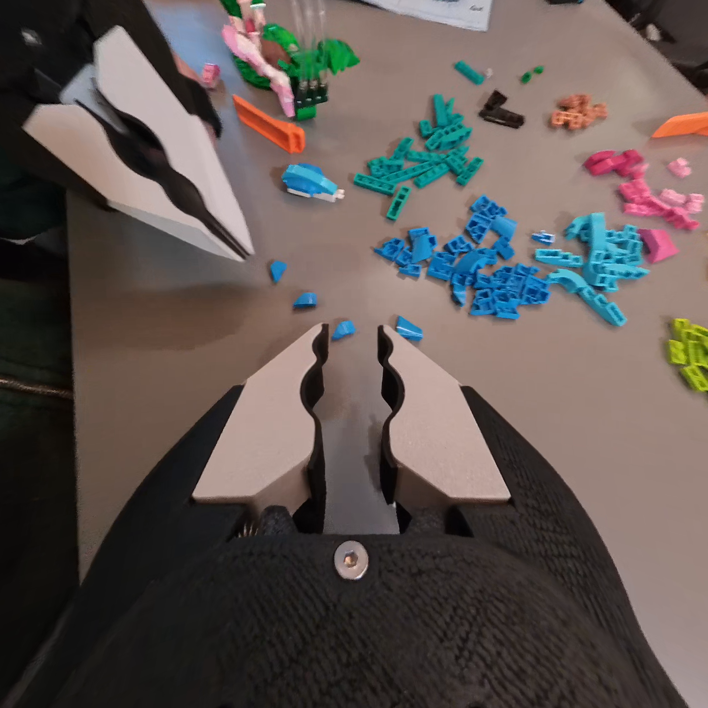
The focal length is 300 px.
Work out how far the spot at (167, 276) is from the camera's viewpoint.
approx. 196 mm
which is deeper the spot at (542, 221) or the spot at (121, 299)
the spot at (542, 221)
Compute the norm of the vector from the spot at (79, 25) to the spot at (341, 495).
approx. 246 mm
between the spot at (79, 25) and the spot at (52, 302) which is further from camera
the spot at (52, 302)
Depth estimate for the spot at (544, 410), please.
approx. 180 mm
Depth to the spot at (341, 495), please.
approx. 158 mm
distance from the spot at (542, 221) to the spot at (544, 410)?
approx. 149 mm
